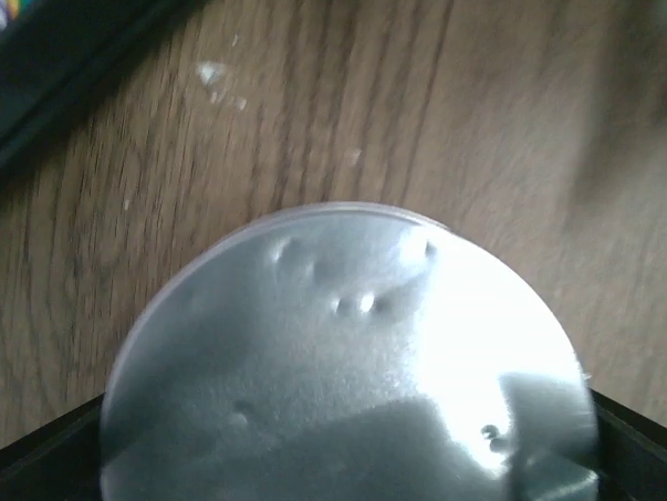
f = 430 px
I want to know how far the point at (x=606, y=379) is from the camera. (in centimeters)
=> approx. 16.9cm
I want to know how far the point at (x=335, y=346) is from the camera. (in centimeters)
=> approx. 7.1cm
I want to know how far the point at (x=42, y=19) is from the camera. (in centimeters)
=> approx. 12.4cm
